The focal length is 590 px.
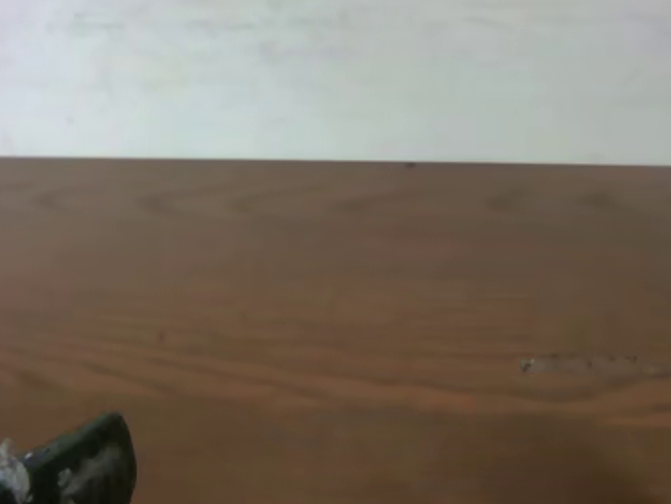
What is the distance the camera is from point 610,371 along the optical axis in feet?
1.062

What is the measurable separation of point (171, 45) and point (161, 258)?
0.810 ft

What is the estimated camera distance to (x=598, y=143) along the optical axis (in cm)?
56.2

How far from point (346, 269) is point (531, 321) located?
147 mm

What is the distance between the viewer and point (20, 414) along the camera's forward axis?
14.08 inches

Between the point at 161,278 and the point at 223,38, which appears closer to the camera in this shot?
the point at 161,278

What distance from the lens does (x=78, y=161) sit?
0.701 meters

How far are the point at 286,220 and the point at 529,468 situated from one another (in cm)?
31.6

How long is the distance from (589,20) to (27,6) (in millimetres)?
551

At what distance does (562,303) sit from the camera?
1.260 feet

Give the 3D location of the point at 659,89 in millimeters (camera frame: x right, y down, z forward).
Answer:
(309, -156, 523)

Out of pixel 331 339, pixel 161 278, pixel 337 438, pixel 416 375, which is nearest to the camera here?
pixel 337 438

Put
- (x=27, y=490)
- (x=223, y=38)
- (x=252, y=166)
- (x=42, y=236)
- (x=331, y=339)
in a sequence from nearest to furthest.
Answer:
(x=27, y=490) < (x=331, y=339) < (x=42, y=236) < (x=223, y=38) < (x=252, y=166)

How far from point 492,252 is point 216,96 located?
1.136 ft

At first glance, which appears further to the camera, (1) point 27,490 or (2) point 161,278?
(2) point 161,278

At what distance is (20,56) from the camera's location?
2.170 ft

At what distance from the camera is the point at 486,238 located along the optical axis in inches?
18.41

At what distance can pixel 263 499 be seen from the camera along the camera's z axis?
285 mm

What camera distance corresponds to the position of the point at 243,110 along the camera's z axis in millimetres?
633

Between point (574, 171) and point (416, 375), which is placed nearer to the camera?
point (416, 375)

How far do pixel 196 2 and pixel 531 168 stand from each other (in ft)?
1.198

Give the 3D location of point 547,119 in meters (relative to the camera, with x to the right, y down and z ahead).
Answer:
(0.212, -0.132, 0.562)

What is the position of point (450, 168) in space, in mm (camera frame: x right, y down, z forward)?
(119, -86, 591)
